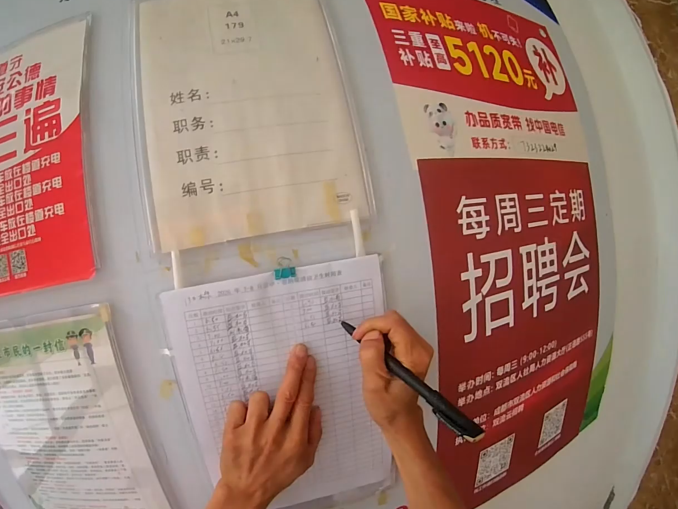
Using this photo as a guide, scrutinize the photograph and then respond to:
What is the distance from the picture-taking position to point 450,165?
1.245ft

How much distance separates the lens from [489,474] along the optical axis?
42.4 centimetres

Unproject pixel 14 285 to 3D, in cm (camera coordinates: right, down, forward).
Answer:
(-31.3, 2.4, 22.0)

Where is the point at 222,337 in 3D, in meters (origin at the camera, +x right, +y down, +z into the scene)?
(-0.106, 0.077, 0.294)

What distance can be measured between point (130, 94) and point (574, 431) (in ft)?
2.914

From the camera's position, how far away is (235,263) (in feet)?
1.015

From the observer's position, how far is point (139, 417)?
0.272m

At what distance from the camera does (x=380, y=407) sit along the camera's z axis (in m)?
0.292

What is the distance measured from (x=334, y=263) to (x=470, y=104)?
27.8 centimetres

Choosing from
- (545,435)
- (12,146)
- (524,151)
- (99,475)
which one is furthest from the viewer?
(545,435)

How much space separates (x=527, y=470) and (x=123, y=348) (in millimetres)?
662

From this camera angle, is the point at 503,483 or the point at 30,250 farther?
the point at 503,483

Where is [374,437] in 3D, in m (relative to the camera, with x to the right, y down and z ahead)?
(0.048, 0.206, 0.350)

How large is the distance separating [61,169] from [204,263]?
6.88 inches

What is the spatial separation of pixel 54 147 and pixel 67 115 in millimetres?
35

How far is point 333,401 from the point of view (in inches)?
13.16

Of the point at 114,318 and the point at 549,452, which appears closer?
the point at 114,318

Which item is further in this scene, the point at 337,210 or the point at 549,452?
the point at 549,452

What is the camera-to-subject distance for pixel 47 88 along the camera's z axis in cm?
22.1

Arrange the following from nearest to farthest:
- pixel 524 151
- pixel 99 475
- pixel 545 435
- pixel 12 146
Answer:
pixel 12 146
pixel 99 475
pixel 524 151
pixel 545 435

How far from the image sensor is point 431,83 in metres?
0.371

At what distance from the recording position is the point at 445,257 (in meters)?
0.378

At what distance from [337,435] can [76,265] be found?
1.057 feet
